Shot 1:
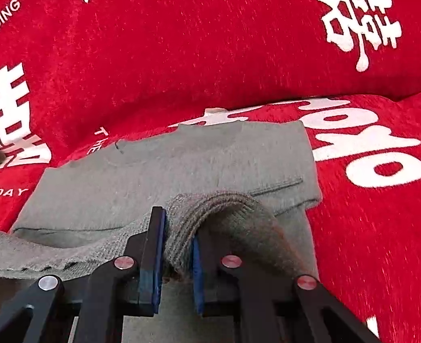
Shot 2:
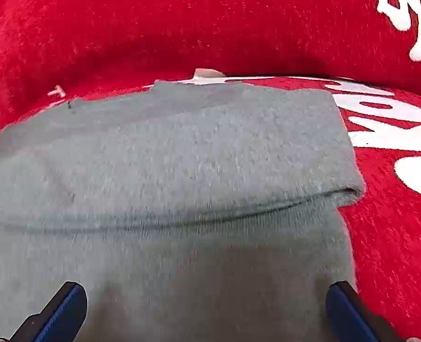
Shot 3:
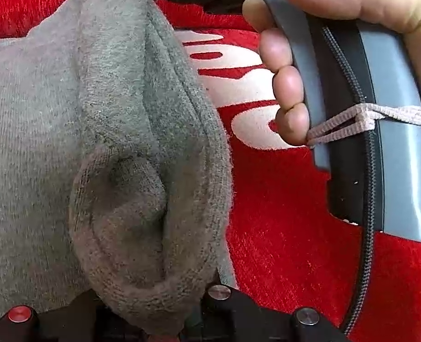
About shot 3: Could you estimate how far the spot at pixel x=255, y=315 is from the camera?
7.3 centimetres

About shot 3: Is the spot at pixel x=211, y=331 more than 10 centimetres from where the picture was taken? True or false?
false

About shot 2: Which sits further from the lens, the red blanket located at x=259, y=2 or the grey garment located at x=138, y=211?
the red blanket

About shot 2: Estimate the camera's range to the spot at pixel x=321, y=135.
20.1 centimetres

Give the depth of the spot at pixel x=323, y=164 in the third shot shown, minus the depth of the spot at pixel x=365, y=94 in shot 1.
-30.3 centimetres

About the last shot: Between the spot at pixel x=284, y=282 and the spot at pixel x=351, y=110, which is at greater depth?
the spot at pixel x=284, y=282

